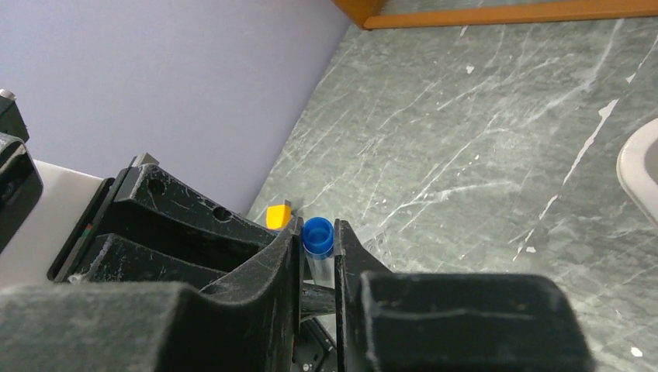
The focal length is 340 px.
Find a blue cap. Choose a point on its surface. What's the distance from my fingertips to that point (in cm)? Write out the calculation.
Where the fingertips would meet: at (322, 226), depth ≈ 14.9 cm
Blue cap: at (318, 229), depth ≈ 13.6 cm
Forward = object depth - fingertip depth = 13.6 - 14.9 = -1.3 cm
Right of the fingertips ≈ -0.1 cm
Down from the fingertips ≈ -0.1 cm
Total distance = √(forward² + right² + down²) = √((-1.3)² + (-0.1)² + (-0.1)²) = 1.3 cm
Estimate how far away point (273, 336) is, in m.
0.069
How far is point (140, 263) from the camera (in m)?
0.134
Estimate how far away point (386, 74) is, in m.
0.582
